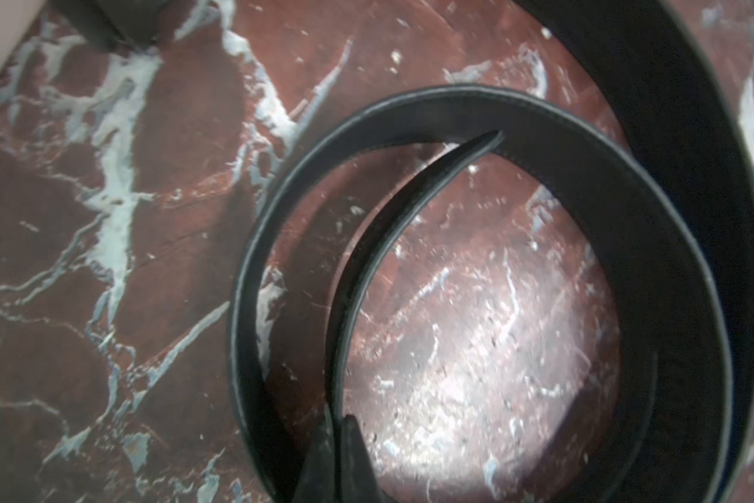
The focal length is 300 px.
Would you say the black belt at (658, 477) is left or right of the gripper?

Right

